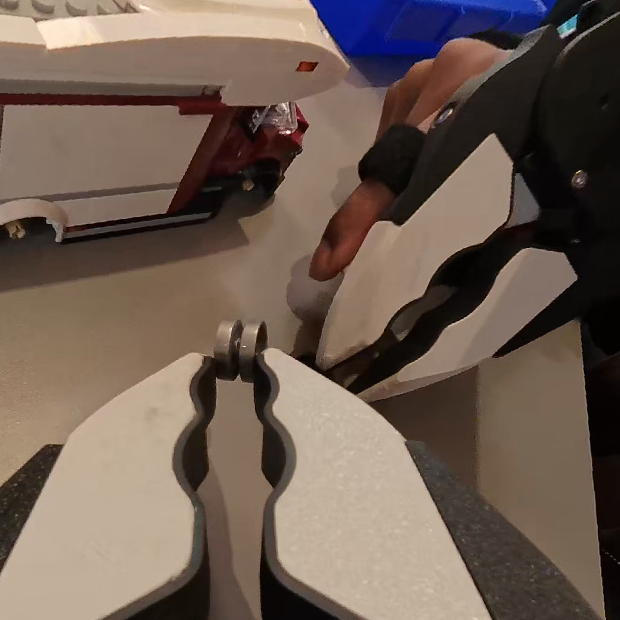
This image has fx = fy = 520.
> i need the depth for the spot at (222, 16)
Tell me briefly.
Somewhere near 154 mm.
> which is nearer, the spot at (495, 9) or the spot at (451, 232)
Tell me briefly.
The spot at (451, 232).
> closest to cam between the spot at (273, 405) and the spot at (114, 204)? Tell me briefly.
The spot at (273, 405).
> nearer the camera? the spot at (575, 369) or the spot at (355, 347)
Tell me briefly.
The spot at (355, 347), by the look of it.
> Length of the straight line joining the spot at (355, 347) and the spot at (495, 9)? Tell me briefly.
Approximately 321 mm.
